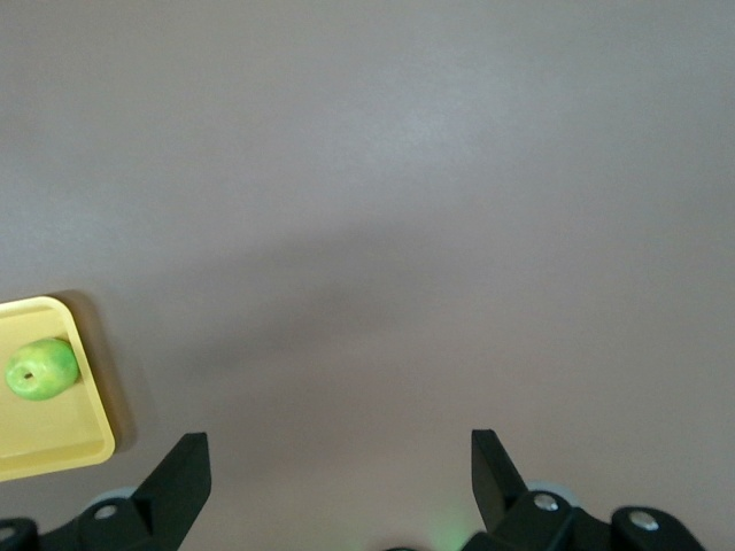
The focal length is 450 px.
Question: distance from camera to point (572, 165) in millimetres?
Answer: about 599mm

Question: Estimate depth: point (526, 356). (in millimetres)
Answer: about 659mm

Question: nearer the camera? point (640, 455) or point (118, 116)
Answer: point (118, 116)

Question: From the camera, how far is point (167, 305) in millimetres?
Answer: about 641mm

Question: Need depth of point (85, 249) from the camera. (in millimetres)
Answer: about 623mm

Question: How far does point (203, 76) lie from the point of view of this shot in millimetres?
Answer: about 574mm

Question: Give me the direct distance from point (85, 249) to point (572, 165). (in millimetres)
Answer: about 686mm

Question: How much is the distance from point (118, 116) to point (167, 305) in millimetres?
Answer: about 264mm

